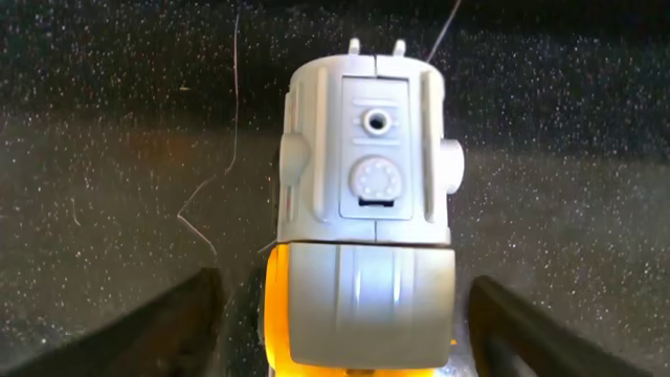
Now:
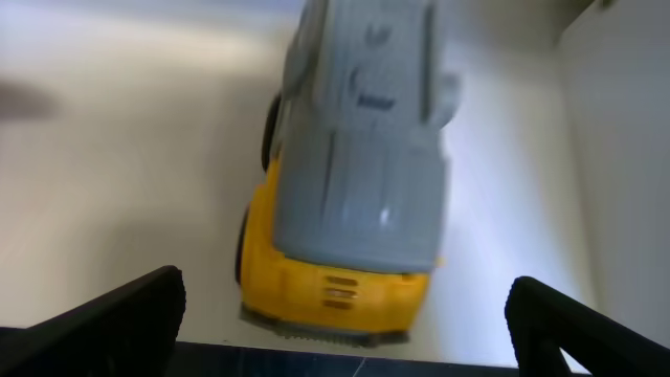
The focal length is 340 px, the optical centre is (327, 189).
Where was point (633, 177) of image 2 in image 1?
out of view
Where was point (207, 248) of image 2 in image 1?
out of view
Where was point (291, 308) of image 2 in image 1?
out of view
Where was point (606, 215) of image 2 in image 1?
out of view
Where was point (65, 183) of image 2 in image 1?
out of view
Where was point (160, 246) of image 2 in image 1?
out of view
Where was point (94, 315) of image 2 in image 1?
on the gripper
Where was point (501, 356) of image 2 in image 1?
out of view
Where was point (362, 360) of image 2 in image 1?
out of view
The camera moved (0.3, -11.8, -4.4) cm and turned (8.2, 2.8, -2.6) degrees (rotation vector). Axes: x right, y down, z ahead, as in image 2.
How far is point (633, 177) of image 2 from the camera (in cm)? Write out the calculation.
Match in image 1: out of view, so can't triangulate
Estimated depth ≈ 13.8 cm
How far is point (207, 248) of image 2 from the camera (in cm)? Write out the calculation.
Match in image 1: out of view, so can't triangulate
Estimated depth ≈ 13.6 cm
